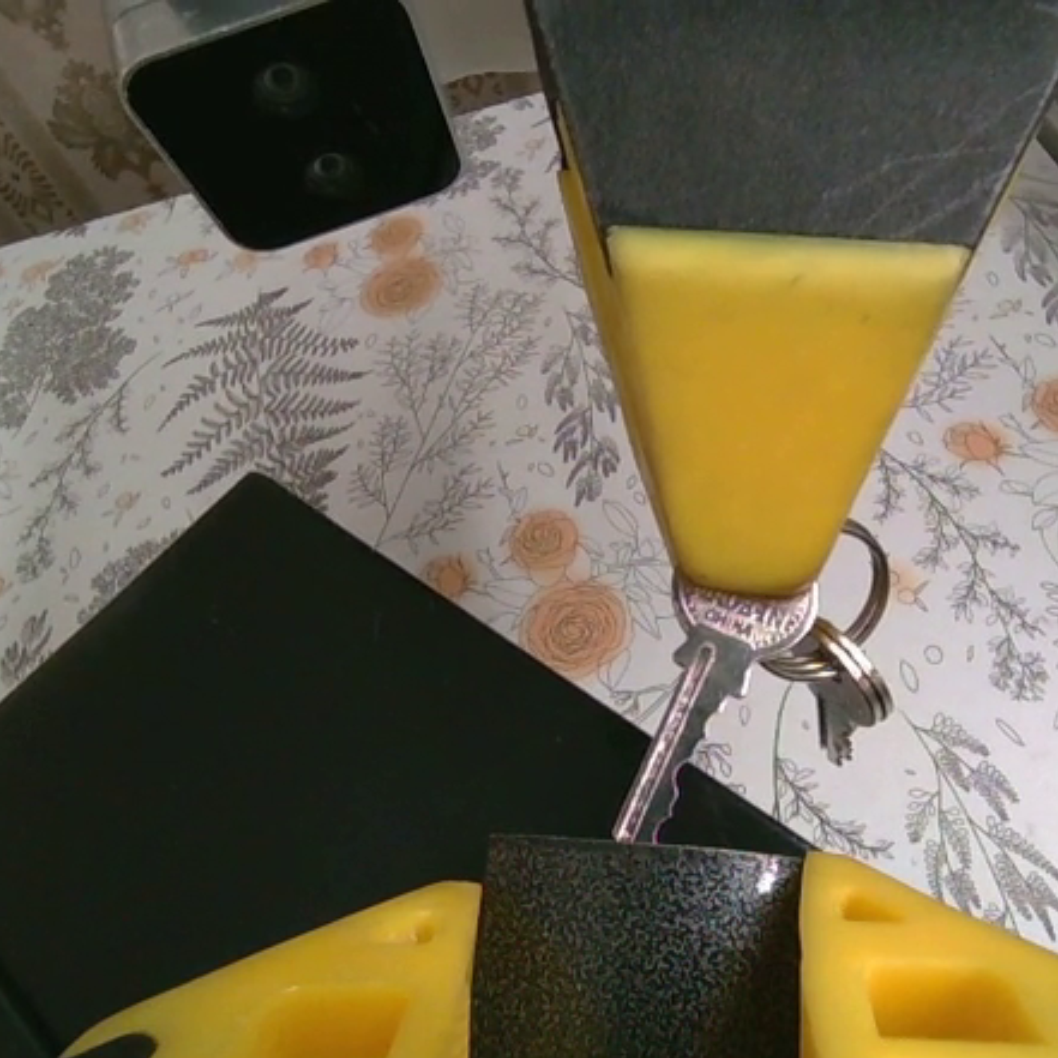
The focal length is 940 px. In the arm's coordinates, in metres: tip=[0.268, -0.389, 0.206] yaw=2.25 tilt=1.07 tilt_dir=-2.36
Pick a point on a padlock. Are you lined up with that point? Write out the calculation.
Padlock: at (639, 984)
Spot straight below the gripper: (628, 919)
Error right in the picture ≈ 0.002 m
Error up in the picture ≈ -0.008 m
Picture right, in the arm's axes = (cos(yaw), sin(yaw)) = (cos(2.25), sin(2.25)) = (-0.628, 0.778)
Picture up, in the arm's axes = (-sin(yaw), cos(yaw)) = (-0.778, -0.628)
Move = error right × picture right + error up × picture up = 0.002 × (-0.628, 0.778) + (-0.008) × (-0.778, -0.628) = (0.005, 0.007) m
Goal = tip + move = (0.268, -0.389) + (0.005, 0.007) = (0.273, -0.382) m
Length of the move = √(0.005² + 0.007²) = 0.009 m
Lined up (within 0.02 m)? 0.009 < 0.02, so yes
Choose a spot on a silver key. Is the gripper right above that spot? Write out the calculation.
Silver key: at (680, 732)
Spot straight below the gripper: (628, 919)
Error right in the picture ≈ 0.007 m
Error up in the picture ≈ 0.018 m
Picture right, in the arm's axes = (cos(yaw), sin(yaw)) = (cos(2.25), sin(2.25)) = (-0.628, 0.778)
Picture up, in the arm's axes = (-sin(yaw), cos(yaw)) = (-0.778, -0.628)
Move = error right × picture right + error up × picture up = 0.007 × (-0.628, 0.778) + 0.018 × (-0.778, -0.628) = (-0.018, -0.006) m
Goal = tip + move = (0.268, -0.389) + (-0.018, -0.006) = (0.250, -0.395) m
Length of the move = √((-0.018)² + (-0.006)²) = 0.019 m
Lined up (within 0.02 m)? 0.019 < 0.02, so yes
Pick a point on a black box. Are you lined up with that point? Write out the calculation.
Black box: at (195, 768)
Spot straight below the gripper: (628, 919)
Error right in the picture ≈ -0.059 m
Error up in the picture ≈ 0.024 m
Picture right, in the arm's axes = (cos(yaw), sin(yaw)) = (cos(2.25), sin(2.25)) = (-0.628, 0.778)
Picture up, in the arm's axes = (-sin(yaw), cos(yaw)) = (-0.778, -0.628)
Move = error right × picture right + error up × picture up = -0.059 × (-0.628, 0.778) + 0.024 × (-0.778, -0.628) = (0.018, -0.061) m
Goal = tip + move = (0.268, -0.389) + (0.018, -0.061) = (0.286, -0.450) m
Length of the move = √(0.018² + (-0.061)²) = 0.064 m
Lined up (within 0.02 m)? 0.064 ≥ 0.02, so no
